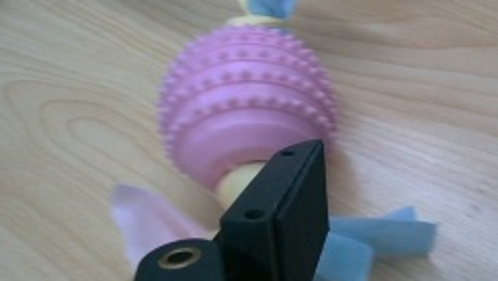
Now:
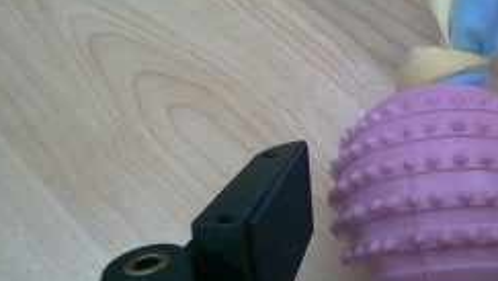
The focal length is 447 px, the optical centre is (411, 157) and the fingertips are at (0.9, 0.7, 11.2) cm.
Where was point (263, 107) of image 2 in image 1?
[145, 108]
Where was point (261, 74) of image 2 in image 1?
[144, 86]
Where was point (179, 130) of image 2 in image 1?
[75, 135]
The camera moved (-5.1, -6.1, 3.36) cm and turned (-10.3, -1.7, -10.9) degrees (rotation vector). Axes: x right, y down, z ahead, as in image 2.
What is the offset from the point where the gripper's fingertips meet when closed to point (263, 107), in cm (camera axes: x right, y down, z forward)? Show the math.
Match in image 1: (145, 108)
Lens distortion: small
With the camera's turn undone = (145, 108) rotated by (10.3, 1.7, 10.9) degrees = (173, -24)
Disparity in y = -24 - 107 = -131 px
Pixels from centre = -24 - 157 = -181 px
Depth = (focal length * move down - pixels from centre * move ahead) / disparity = (447 * (-6.1) - (-181) * 3.36) / (-131) = (-2726.7 - (-608.16)) / (-131) = -2118.54 / (-131) = 16.2 cm
Right of the camera = (x - centre x) * depth / focal length = (263 - 411) * 16.2 / 447 = -5.4 cm
Down from the camera = (y - centre y) * depth / focal length = (107 - 157) * 16.2 / 447 = -1.8 cm
From the fingertips = (right, down, depth) - fingertips = (-5.4, -1.8, 16.2) - (0.9, 0.7, 11.2) = (-6.3, -2.5, 5.0) cm
Between the fingers? no
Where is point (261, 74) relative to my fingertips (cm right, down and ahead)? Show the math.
Match in image 1: (144, 86)
Lens distortion: small
With the camera's turn undone = (144, 86) rotated by (10.3, 1.7, 10.9) degrees = (174, -48)
Disparity in y = -48 - 74 = -122 px
Pixels from centre = -48 - 157 = -205 px
Depth = (focal length * move down - pixels from centre * move ahead) / disparity = (447 * (-6.1) - (-205) * 3.36) / (-122) = (-2726.7 - (-688.8)) / (-122) = -2037.9 / (-122) = 16.7 cm
Right of the camera = (x - centre x) * depth / focal length = (261 - 411) * 16.7 / 447 = -5.6 cm
Down from the camera = (y - centre y) * depth / focal length = (74 - 157) * 16.7 / 447 = -3.1 cm
From the fingertips = (right, down, depth) - fingertips = (-5.6, -3.1, 16.7) - (0.9, 0.7, 11.2) = (-6.5, -3.8, 5.5) cm
Between the fingers? no
